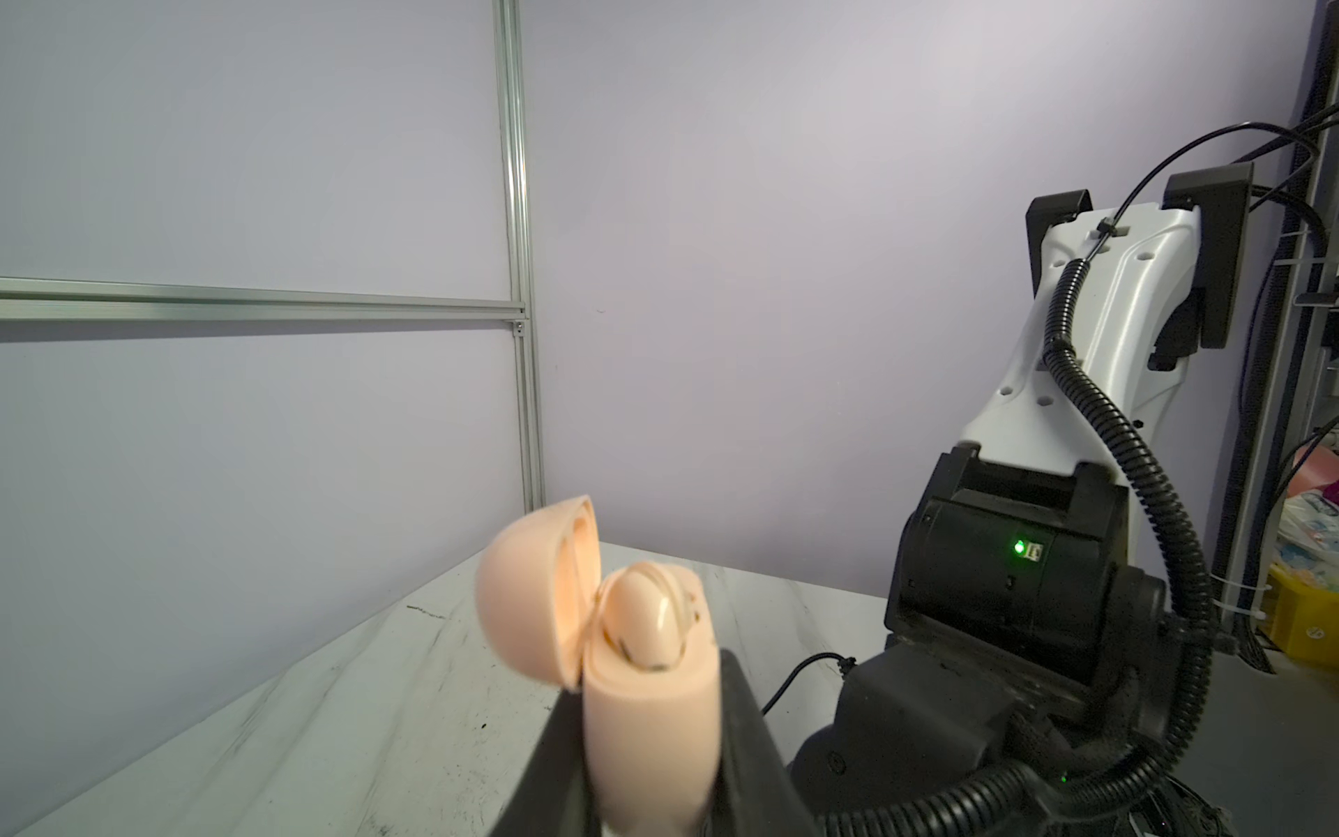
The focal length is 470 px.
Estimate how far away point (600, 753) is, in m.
0.067
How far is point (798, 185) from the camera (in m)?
0.690
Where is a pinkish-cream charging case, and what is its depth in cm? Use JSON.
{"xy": [555, 614], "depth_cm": 6.9}
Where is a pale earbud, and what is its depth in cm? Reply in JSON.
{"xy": [648, 612], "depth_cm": 6.9}
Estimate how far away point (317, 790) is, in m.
0.397
